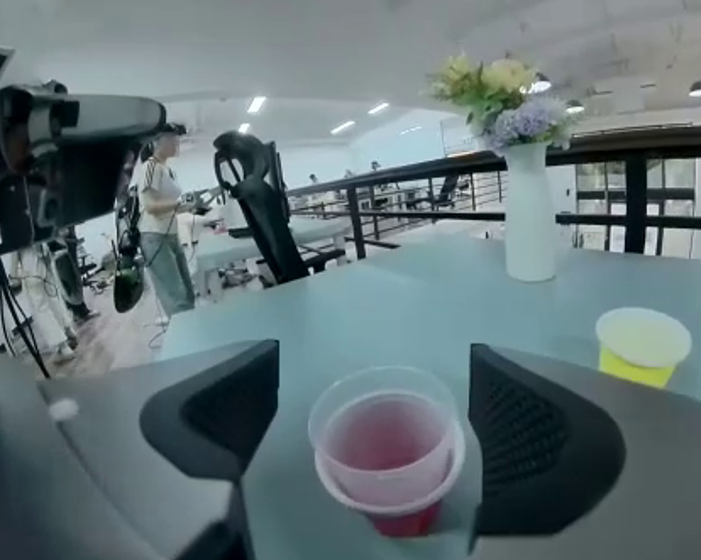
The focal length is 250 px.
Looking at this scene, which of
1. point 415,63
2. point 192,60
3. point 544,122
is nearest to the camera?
point 544,122

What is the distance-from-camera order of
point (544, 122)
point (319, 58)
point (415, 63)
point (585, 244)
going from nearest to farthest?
point (544, 122), point (319, 58), point (415, 63), point (585, 244)

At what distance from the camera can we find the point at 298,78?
2770mm

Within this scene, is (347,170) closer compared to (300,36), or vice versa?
(300,36)

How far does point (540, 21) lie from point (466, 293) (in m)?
5.287

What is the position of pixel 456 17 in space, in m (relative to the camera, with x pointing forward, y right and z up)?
(2.507, 1.625, 4.068)

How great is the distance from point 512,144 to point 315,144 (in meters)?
6.519

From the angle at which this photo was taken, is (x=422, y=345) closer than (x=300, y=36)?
Yes

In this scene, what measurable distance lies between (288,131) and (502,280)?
6.749 m

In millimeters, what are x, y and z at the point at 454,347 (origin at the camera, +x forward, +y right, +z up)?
(311, 128, -89)

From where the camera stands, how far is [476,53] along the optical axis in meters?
3.349

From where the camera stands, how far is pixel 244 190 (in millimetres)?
659

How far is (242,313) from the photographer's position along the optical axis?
0.504m

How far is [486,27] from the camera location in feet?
8.624

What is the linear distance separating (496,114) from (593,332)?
1.096ft

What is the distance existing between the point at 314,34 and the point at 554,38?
4309 mm

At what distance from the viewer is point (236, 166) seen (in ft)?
2.386

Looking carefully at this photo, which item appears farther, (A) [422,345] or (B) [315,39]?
(B) [315,39]

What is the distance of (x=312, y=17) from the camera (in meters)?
2.216

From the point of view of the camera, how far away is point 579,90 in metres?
3.272

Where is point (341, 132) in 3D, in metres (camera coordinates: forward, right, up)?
(5.903, -0.301, 3.763)

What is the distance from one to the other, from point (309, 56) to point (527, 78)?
3.644 metres

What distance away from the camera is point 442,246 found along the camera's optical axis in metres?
0.716
